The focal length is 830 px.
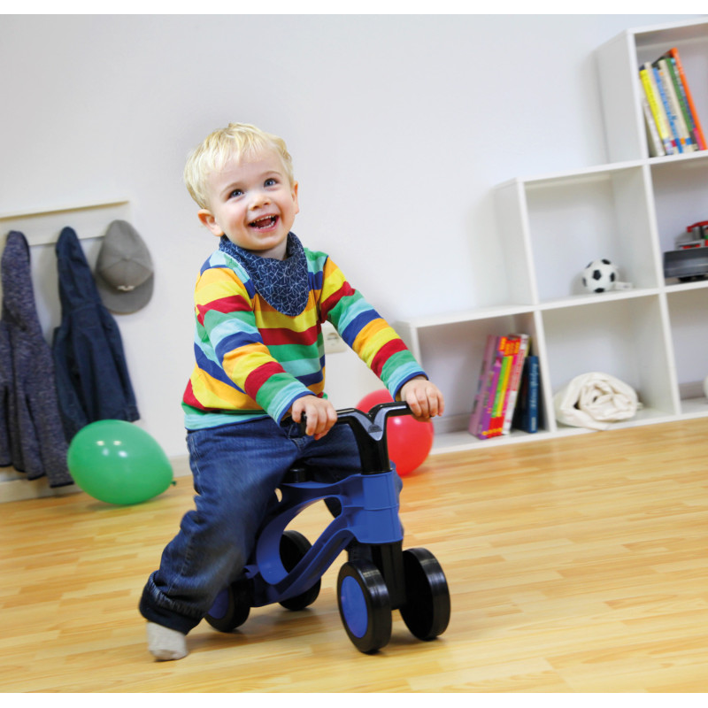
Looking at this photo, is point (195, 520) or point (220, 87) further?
point (220, 87)

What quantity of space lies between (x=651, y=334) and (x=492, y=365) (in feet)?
1.86

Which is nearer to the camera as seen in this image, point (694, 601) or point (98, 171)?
point (694, 601)

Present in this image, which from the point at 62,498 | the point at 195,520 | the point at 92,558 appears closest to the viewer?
the point at 195,520

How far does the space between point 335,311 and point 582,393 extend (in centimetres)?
165

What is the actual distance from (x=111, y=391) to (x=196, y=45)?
122 cm

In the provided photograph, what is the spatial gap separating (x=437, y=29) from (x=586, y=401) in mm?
1398

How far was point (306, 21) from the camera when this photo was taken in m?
2.88

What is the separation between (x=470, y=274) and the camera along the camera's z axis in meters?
3.00

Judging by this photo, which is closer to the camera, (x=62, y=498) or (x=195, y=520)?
(x=195, y=520)

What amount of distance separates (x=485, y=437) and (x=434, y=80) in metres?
1.27

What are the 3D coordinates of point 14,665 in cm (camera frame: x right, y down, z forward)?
(-56, 51, 137)

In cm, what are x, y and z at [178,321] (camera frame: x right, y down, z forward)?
(-62, -11, 291)

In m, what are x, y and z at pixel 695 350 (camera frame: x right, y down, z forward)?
(1.25, -0.01, 3.05)

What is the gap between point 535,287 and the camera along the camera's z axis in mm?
2756

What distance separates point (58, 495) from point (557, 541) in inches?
72.5

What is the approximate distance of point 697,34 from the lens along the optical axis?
115 inches

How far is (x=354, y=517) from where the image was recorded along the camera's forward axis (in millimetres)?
1234

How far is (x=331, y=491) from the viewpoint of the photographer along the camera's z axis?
4.19 ft

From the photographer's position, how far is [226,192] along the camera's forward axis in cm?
135

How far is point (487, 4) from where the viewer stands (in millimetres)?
2928

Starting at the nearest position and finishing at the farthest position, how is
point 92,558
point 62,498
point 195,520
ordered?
point 195,520
point 92,558
point 62,498

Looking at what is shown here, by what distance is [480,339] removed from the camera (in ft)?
9.93
